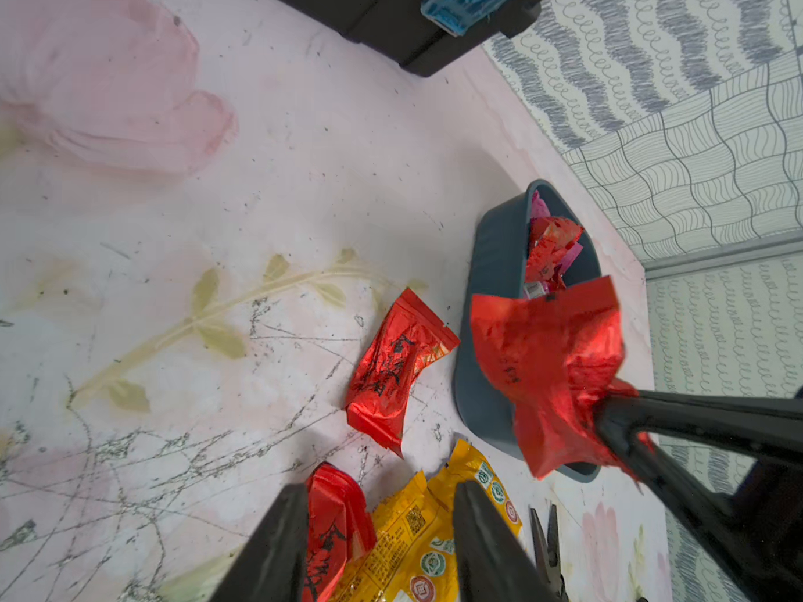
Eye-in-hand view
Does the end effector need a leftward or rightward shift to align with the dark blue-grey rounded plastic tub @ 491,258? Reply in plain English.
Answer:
Measured against the claw, the dark blue-grey rounded plastic tub @ 491,258 lies right.
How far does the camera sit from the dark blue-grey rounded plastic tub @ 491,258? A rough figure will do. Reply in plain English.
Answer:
From where the picture was taken, the dark blue-grey rounded plastic tub @ 491,258 is about 14 inches away.
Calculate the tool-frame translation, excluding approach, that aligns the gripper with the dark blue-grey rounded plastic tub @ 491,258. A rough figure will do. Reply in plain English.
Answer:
Aligning the claw with the dark blue-grey rounded plastic tub @ 491,258 in the gripper's own frame takes 4 inches right and 2 inches down.
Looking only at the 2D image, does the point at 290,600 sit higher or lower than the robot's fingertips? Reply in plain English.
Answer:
The point at 290,600 is lower in the 2D image.
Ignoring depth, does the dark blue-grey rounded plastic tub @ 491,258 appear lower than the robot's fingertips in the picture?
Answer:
No.
